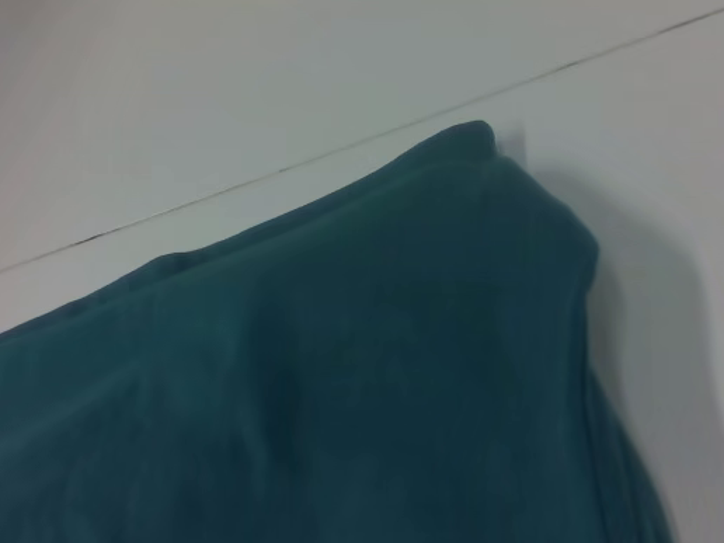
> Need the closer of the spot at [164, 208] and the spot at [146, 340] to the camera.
Should be the spot at [146, 340].
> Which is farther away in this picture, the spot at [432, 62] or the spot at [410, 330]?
The spot at [432, 62], it's more distant.
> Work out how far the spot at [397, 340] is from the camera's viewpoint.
I'd estimate 11.5 inches.
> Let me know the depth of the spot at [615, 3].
The camera is 14.7 inches from the spot at [615, 3].
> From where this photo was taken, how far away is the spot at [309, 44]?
Depth: 18.3 inches.
